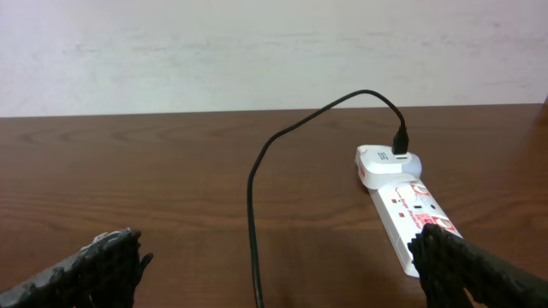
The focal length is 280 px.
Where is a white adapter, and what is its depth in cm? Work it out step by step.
Pixel: (389, 171)
Edge pixels: (380, 215), (428, 192)
Span in the image = sqrt((428 - 380)^2 + (215 - 192)^2) = 53 px
Actual span ≈ 6.5 cm
Distance = focal length * actual span / span in the image = 280 * 6.5 / 53 = 34.3 cm
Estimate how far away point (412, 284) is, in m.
0.25
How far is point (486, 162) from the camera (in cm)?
42.0
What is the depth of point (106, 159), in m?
0.47
